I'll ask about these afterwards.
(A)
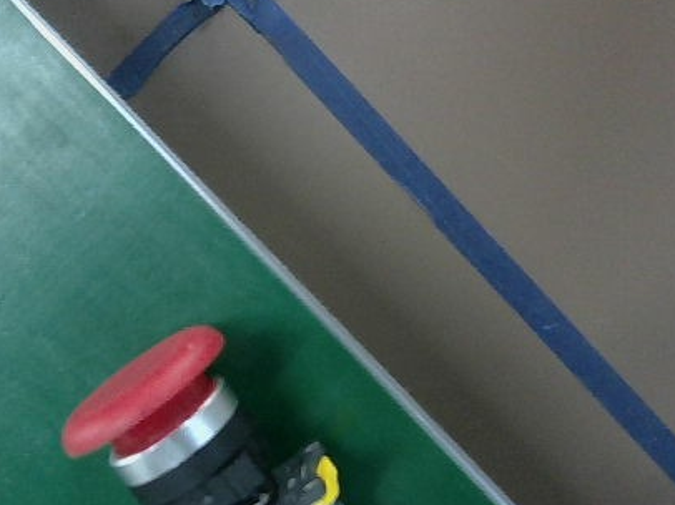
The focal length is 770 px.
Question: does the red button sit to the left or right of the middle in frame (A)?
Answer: left

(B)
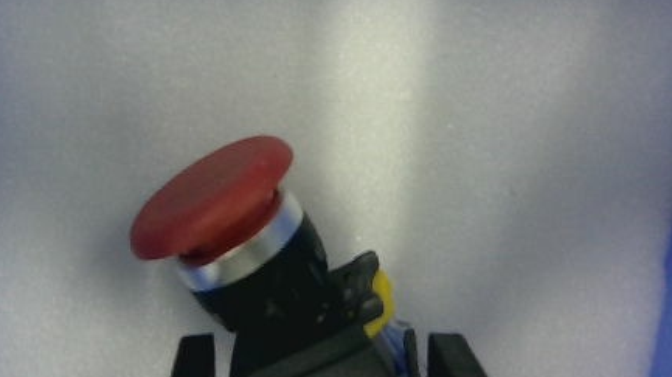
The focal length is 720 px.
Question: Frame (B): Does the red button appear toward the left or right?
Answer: left

